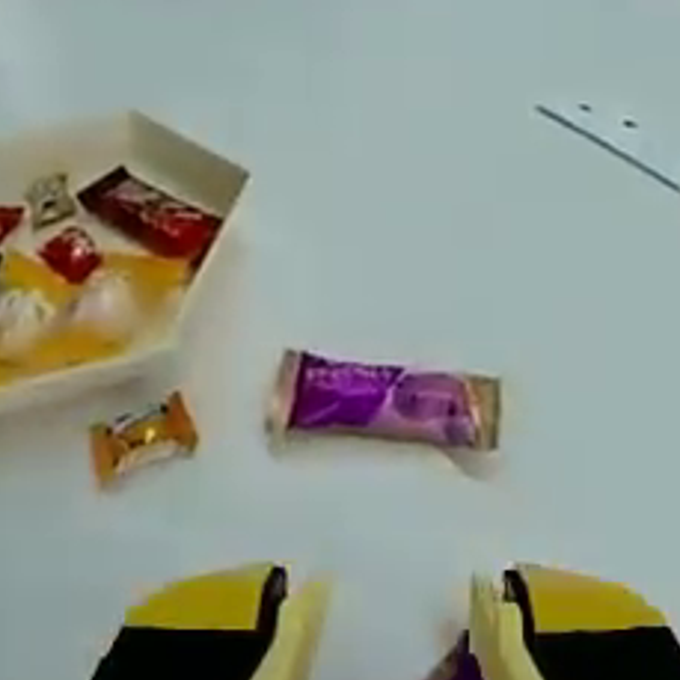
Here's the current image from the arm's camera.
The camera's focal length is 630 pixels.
At what distance from the camera does the cream tray-shaped container seen at [84, 149] appear? Use cm. Reply in plain English. The distance from the camera to the cream tray-shaped container seen at [84, 149] is 34.1 cm.
What's the camera's distance to the purple snack packet seen at [393, 402]? Use cm. Reply in plain English. In this image, the depth of the purple snack packet seen at [393, 402] is roughly 23.2 cm.
What's the purple snack packet seen at [393, 402]'s width? Use cm. Reply in plain English. Width-wise, the purple snack packet seen at [393, 402] comes in at 2.8 cm.
Can you estimate how long the purple snack packet seen at [393, 402] is? Use cm. Reply in plain English. Taking its longest dimension, the purple snack packet seen at [393, 402] measures about 8.7 cm.
